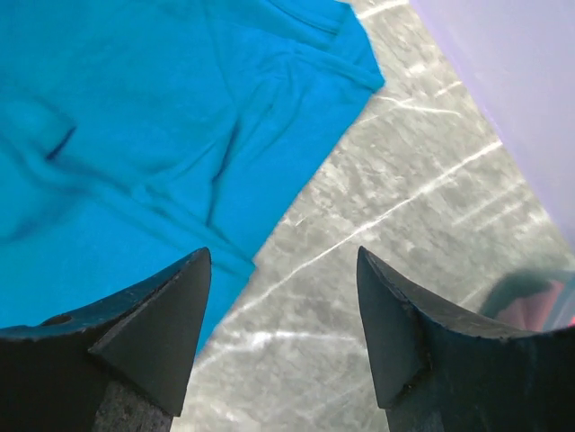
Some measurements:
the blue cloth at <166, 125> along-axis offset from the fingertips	106 mm
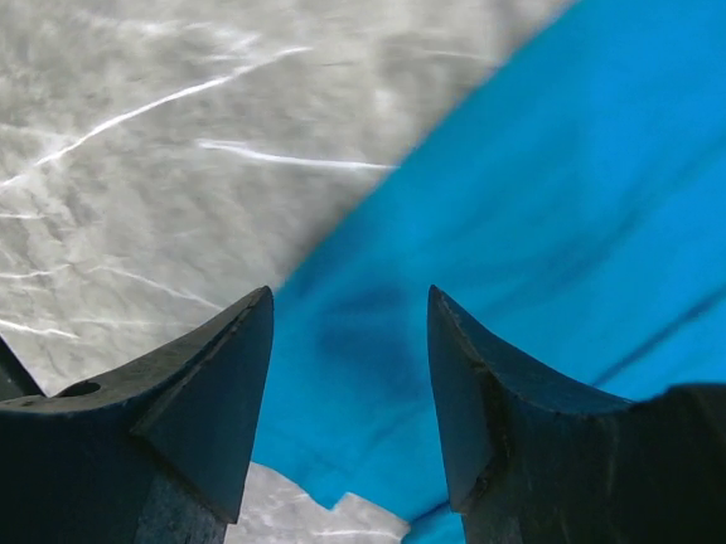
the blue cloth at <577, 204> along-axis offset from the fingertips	55 mm
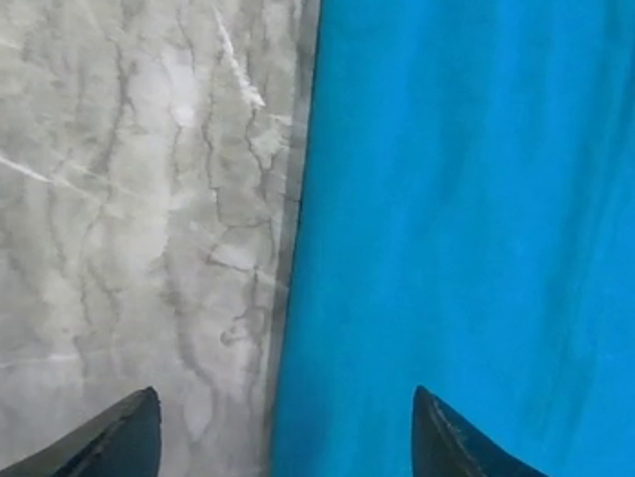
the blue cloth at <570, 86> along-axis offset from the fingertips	82 mm
